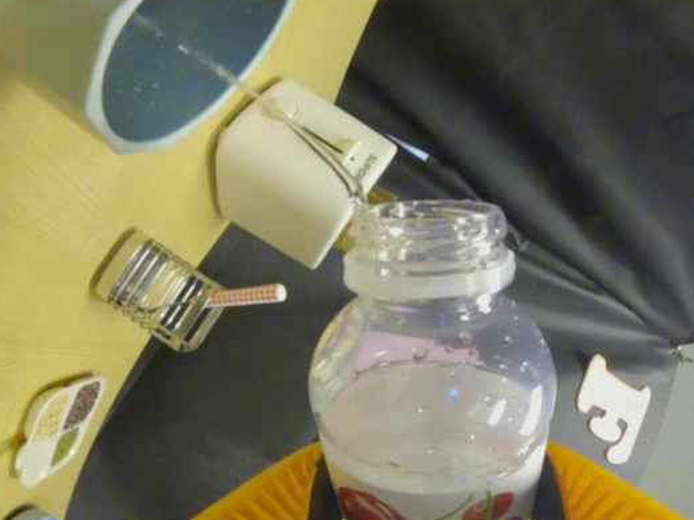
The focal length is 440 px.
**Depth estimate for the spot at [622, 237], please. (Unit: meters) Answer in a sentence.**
The range from the camera to the spot at [622, 237] is 1.039 m.

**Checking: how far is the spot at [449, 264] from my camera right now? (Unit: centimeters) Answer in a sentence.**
From the lens, the spot at [449, 264] is about 9.0 cm away.

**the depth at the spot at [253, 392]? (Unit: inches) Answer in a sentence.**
Looking through the camera, the spot at [253, 392] is about 32.2 in away.

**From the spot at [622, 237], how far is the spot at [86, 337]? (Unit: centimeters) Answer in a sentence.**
The direct distance between the spot at [622, 237] and the spot at [86, 337] works out to 122.8 cm.

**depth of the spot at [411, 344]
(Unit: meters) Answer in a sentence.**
The spot at [411, 344] lies at roughly 0.095 m from the camera.

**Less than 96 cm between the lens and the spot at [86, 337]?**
Yep

